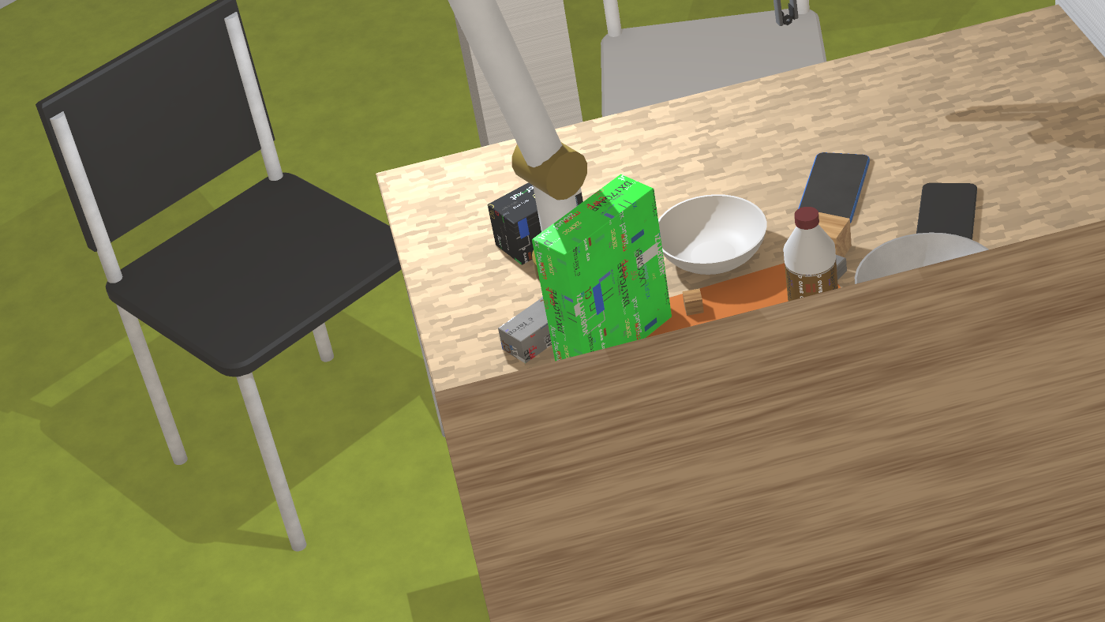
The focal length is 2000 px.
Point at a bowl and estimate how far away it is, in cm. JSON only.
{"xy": [712, 233], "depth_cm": 275.2}
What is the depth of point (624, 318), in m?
2.561
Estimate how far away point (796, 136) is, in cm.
291.3
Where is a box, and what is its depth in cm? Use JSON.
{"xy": [604, 271], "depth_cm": 249.3}
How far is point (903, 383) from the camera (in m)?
1.998
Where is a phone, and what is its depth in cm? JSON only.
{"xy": [948, 208], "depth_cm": 271.6}
